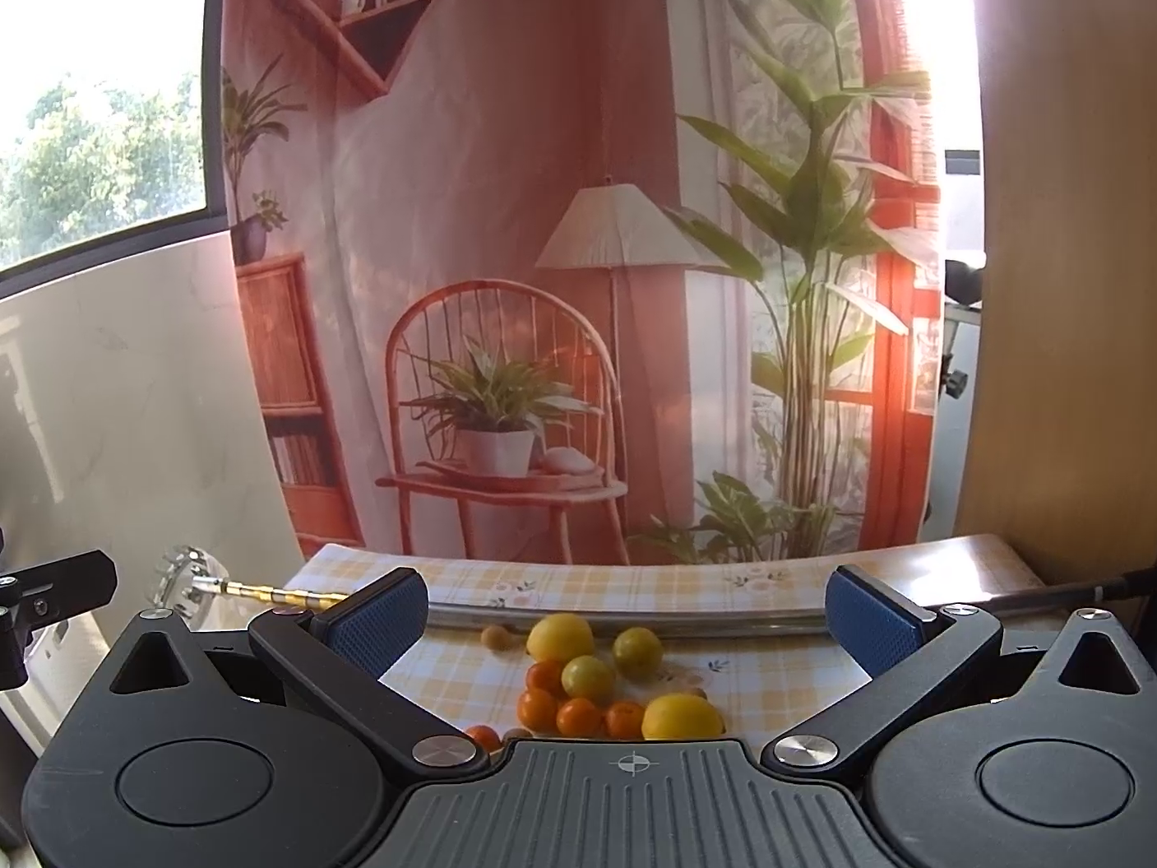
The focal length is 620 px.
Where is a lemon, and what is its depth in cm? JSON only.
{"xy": [561, 637], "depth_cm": 53.6}
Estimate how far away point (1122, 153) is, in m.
0.450
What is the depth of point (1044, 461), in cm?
63.1
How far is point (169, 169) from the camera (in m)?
1.137
